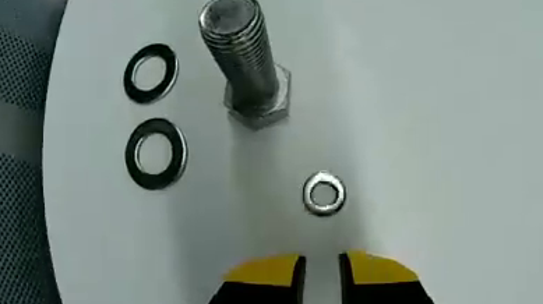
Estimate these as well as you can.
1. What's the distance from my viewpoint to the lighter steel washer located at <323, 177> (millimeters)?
About 136 mm
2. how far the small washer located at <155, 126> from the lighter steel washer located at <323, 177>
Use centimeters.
About 9.0 cm
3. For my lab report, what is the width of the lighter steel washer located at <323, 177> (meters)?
About 0.019 m
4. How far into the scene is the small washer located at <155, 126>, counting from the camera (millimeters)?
About 140 mm
